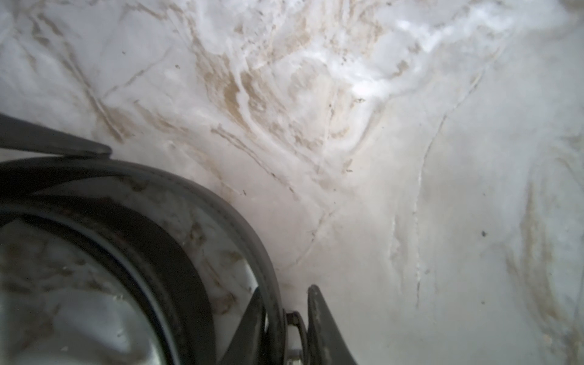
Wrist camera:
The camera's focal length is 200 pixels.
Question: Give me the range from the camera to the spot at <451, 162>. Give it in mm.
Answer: The spot at <451, 162> lies at roughly 116 mm from the camera.

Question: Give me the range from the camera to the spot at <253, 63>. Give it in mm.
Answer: The spot at <253, 63> lies at roughly 114 mm from the camera.

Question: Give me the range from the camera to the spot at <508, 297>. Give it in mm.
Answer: The spot at <508, 297> lies at roughly 113 mm from the camera.

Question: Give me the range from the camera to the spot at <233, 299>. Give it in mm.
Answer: The spot at <233, 299> lies at roughly 105 mm from the camera.

